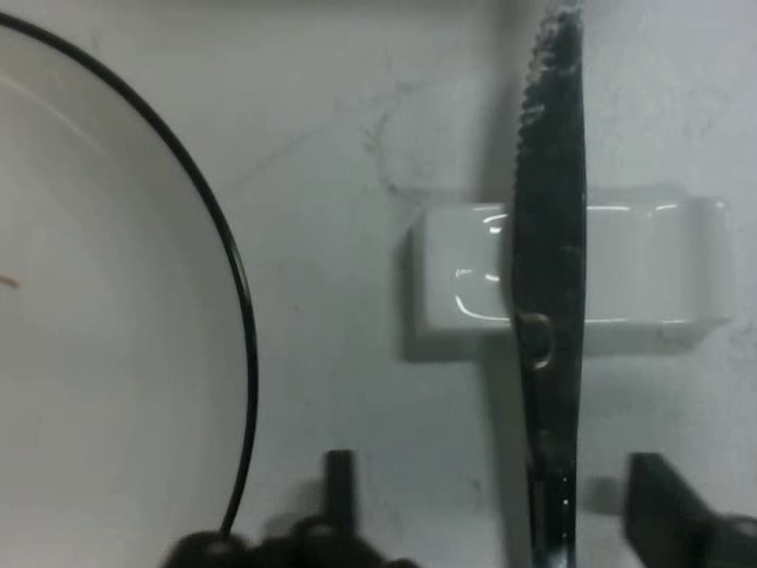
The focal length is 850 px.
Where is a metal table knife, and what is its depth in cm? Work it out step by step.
Pixel: (550, 190)
Edges: (513, 312), (583, 312)
Size in pixels = 583 − 513 = 70 px
Physical size ≈ 1.6 cm
Distance = focal length × physical size / size in pixels = 850 × 1.6 / 70 = 19.4 cm
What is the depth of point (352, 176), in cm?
21.6
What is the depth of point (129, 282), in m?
0.212
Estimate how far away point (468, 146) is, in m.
0.216
